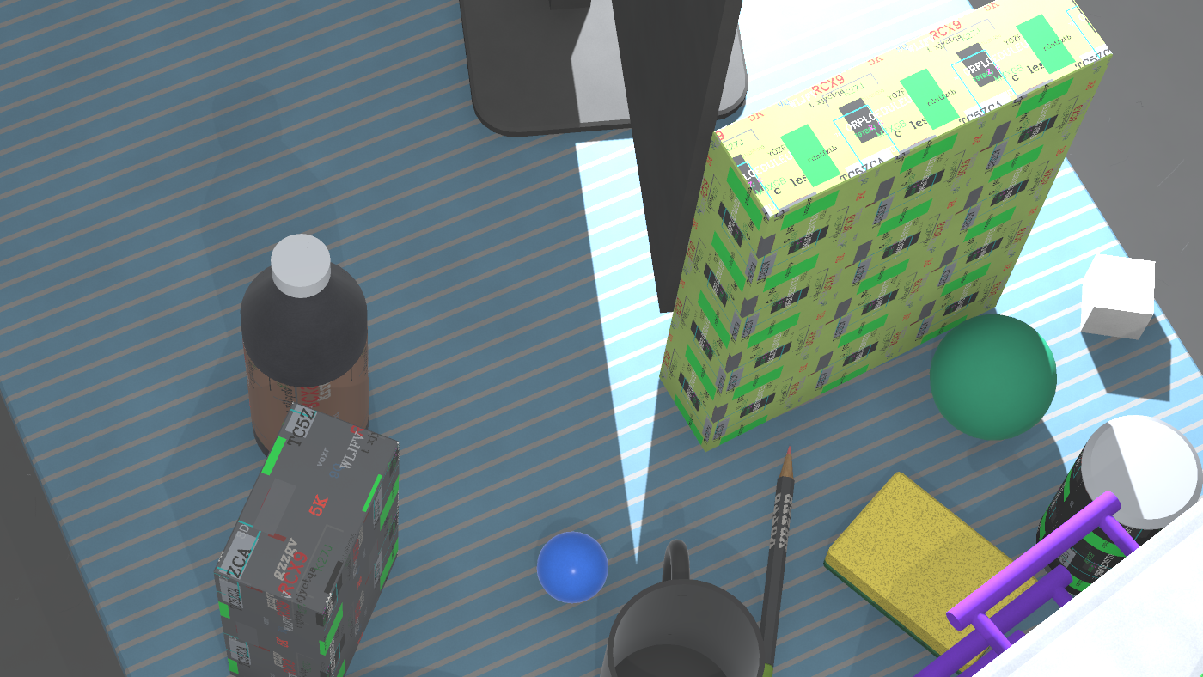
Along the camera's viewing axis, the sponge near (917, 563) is 1.5m out.
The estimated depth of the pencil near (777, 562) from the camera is 1.6m.
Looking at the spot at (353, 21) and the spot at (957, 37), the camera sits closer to the spot at (957, 37).
